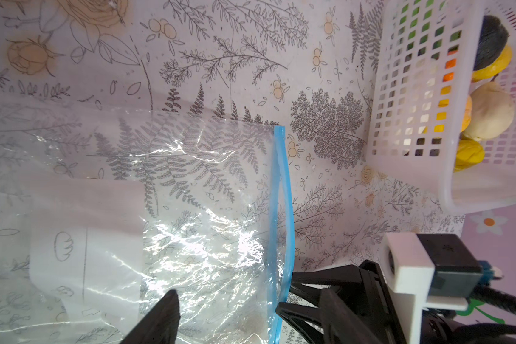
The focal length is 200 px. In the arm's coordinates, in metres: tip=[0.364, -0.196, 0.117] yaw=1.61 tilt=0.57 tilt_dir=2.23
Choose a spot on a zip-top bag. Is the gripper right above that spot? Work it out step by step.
Zip-top bag: at (190, 200)
Spot straight below the gripper: (196, 229)
Error right in the picture ≈ -0.005 m
Error up in the picture ≈ 0.026 m
Picture right, in the arm's axes = (cos(yaw), sin(yaw)) = (cos(1.61), sin(1.61)) = (-0.039, 0.999)
Picture up, in the arm's axes = (-sin(yaw), cos(yaw)) = (-0.999, -0.039)
Move = error right × picture right + error up × picture up = -0.005 × (-0.039, 0.999) + 0.026 × (-0.999, -0.039) = (-0.026, -0.006) m
Goal = tip + move = (0.364, -0.196) + (-0.026, -0.006) = (0.338, -0.202) m
Distance to move = √((-0.026)² + (-0.006)²) = 0.027 m
Lined up (within 0.02 m)? 0.027 ≥ 0.02, so no
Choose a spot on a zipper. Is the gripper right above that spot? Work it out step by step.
Zipper: at (290, 215)
Spot straight below the gripper: (196, 229)
Error right in the picture ≈ 0.103 m
Error up in the picture ≈ 0.001 m
Picture right, in the arm's axes = (cos(yaw), sin(yaw)) = (cos(1.61), sin(1.61)) = (-0.039, 0.999)
Picture up, in the arm's axes = (-sin(yaw), cos(yaw)) = (-0.999, -0.039)
Move = error right × picture right + error up × picture up = 0.103 × (-0.039, 0.999) + 0.001 × (-0.999, -0.039) = (-0.005, 0.103) m
Goal = tip + move = (0.364, -0.196) + (-0.005, 0.103) = (0.359, -0.093) m
Distance to move = √((-0.005)² + 0.103²) = 0.103 m
Lined up (within 0.02 m)? 0.103 ≥ 0.02, so no
